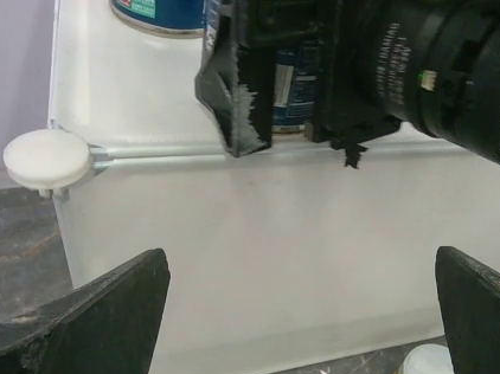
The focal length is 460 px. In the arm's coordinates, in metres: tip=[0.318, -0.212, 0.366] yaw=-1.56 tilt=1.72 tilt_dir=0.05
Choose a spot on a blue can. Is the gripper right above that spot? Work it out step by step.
Blue can: pixel (297, 62)
Where the gripper would land: below the picture
Offset right in the picture ~ -0.004 m
Offset up in the picture ~ 0.116 m
Picture right, in the arm's axes = (cos(yaw), sin(yaw)) = (cos(-1.56), sin(-1.56)) = (0.011, -1.000)
Picture up, in the arm's axes = (-sin(yaw), cos(yaw)) = (1.000, 0.011)
Move = offset right * picture right + offset up * picture up = -0.004 * (0.011, -1.000) + 0.116 * (1.000, 0.011) = (0.116, 0.005) m
New position = tip + move = (0.318, -0.212) + (0.116, 0.005) = (0.434, -0.207) m
Length of the move = sqrt(0.116**2 + 0.005**2) = 0.116 m
Lined up (within 0.02 m)? 0.116 >= 0.02, so no
